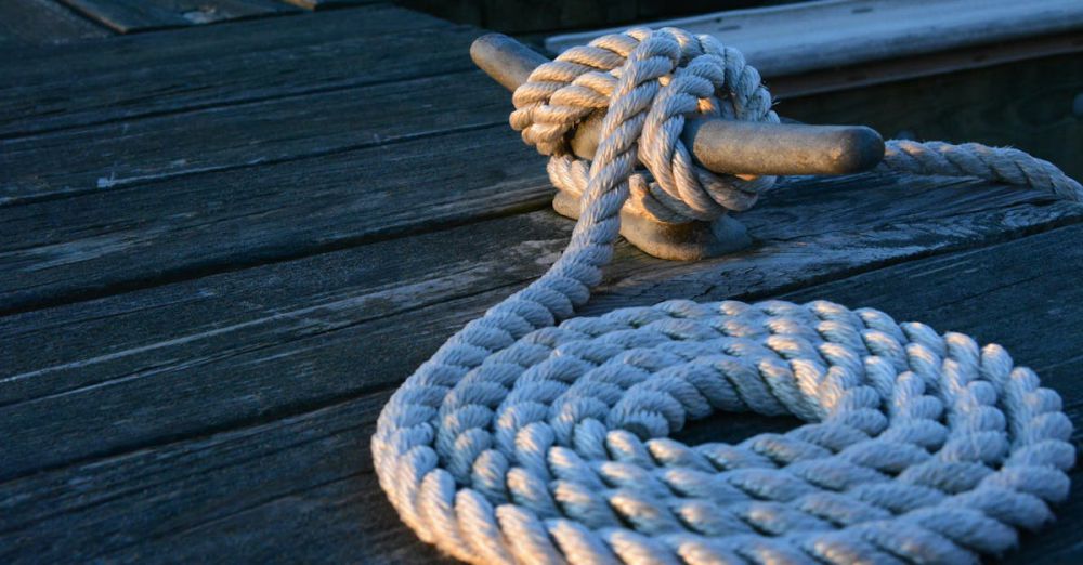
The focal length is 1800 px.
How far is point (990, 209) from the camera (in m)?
1.139
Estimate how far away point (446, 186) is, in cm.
125.3
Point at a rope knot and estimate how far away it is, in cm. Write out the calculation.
Location: (647, 117)
Endpoints: (517, 91), (777, 121)
Span in pixels = sqrt((777 - 517)^2 + (121 - 91)^2) = 262 px
Actual span: about 15.0 cm
Depth = focal length * actual span / span in pixels = 1800 * 15.0 / 262 = 103.1 cm
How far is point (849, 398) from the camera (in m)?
0.859
